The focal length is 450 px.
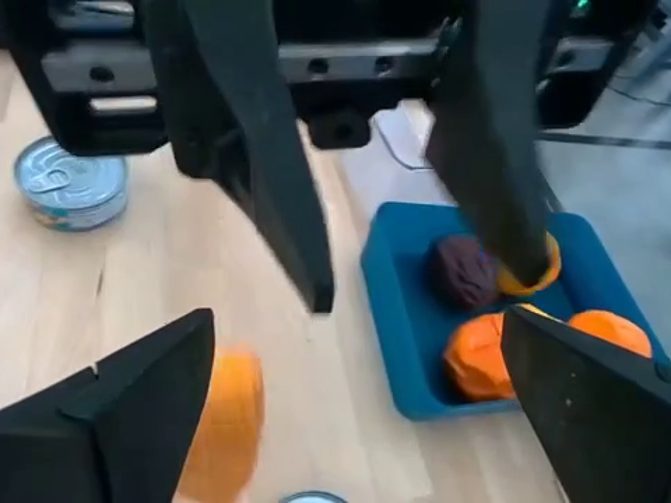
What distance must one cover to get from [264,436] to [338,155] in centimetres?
33.1

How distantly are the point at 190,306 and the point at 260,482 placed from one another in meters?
0.15

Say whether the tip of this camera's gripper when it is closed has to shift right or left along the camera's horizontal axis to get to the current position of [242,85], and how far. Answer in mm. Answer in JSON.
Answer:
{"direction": "left", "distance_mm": 25}

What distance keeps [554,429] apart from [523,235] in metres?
0.04

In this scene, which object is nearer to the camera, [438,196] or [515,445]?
[515,445]

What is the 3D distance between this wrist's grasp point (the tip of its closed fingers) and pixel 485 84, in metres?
0.07

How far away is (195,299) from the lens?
0.38 metres

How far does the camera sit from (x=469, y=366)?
0.37m

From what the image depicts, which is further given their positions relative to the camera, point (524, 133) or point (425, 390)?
point (425, 390)

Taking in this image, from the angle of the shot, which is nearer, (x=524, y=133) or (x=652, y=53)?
(x=524, y=133)

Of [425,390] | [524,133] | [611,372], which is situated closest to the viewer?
[611,372]

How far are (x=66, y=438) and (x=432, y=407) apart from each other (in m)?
0.31

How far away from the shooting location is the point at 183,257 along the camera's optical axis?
39.7 cm

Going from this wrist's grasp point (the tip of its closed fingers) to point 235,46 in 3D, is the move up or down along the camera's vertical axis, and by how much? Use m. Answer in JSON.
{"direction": "up", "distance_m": 0.059}

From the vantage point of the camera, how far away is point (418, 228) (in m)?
0.46

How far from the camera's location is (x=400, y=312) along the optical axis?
14.27 inches

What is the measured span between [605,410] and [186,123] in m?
0.10

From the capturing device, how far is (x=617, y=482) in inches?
2.89

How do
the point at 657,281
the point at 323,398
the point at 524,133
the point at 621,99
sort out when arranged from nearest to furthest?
1. the point at 524,133
2. the point at 323,398
3. the point at 657,281
4. the point at 621,99

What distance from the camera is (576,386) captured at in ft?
0.27

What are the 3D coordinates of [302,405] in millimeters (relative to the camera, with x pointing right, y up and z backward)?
(-26, -122, -358)

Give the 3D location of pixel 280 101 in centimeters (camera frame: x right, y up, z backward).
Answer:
(-1.1, 3.0, -9.1)

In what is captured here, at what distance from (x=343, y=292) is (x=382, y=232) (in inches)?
2.78

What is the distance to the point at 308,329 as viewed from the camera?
1.304 ft

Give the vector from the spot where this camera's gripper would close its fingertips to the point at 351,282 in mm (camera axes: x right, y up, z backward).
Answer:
(9, -12, -331)

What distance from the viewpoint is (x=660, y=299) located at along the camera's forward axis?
1937 mm

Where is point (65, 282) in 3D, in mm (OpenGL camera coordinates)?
(-215, -25, -351)
